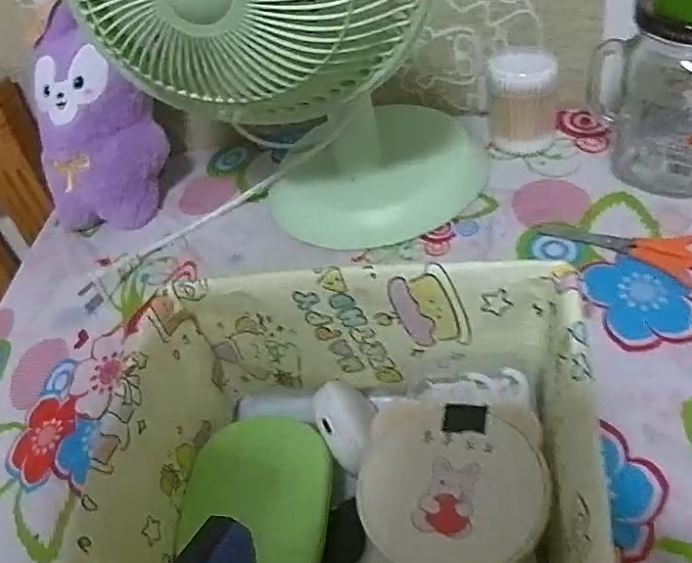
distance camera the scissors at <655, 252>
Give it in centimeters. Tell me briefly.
The scissors at <655, 252> is at a depth of 37 centimeters.
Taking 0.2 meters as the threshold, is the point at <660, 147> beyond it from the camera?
yes
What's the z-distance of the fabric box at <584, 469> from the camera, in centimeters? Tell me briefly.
The distance between the lens and the fabric box at <584, 469> is 18 centimeters.
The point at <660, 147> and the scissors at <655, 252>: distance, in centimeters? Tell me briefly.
The real-world distance between the point at <660, 147> and the scissors at <655, 252> is approximately 8 centimeters.
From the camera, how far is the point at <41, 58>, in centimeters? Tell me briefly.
The point at <41, 58> appears at a camera distance of 47 centimeters.
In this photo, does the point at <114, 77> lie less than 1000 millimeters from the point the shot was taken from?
yes
